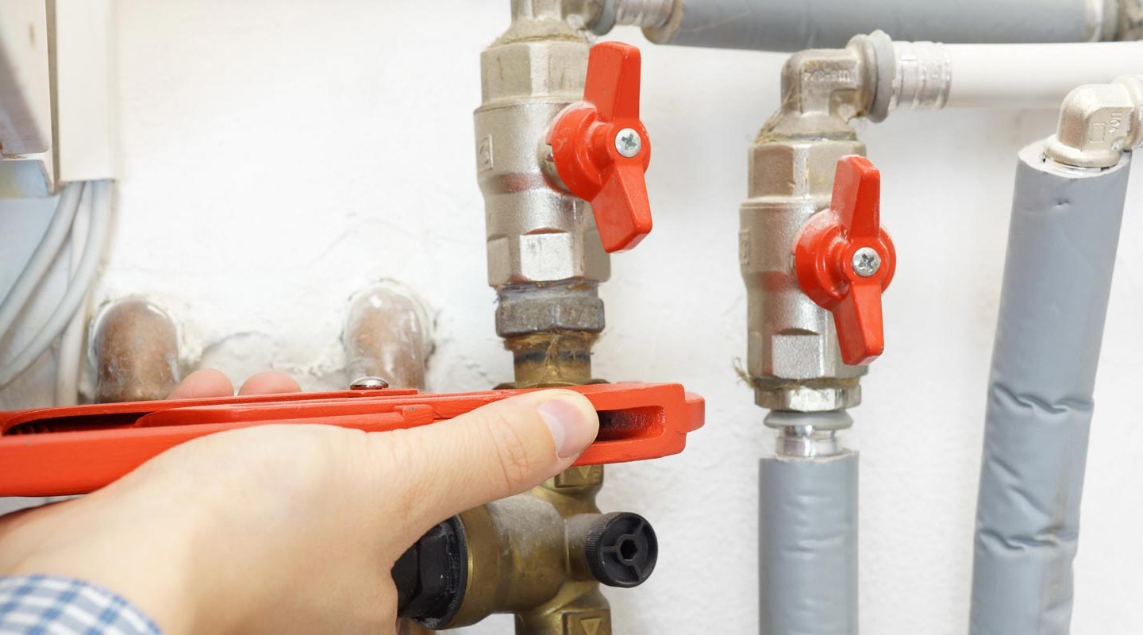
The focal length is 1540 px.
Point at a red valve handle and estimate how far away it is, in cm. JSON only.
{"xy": [607, 148], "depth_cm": 39.1}
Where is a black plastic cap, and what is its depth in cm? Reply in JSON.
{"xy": [433, 575], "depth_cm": 37.3}
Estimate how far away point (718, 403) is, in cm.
51.6
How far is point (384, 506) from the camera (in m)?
0.332
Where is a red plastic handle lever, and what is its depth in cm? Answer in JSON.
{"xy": [849, 259], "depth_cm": 41.0}
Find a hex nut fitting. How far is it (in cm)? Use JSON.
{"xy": [548, 309], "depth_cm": 43.5}
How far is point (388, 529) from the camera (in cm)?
33.6
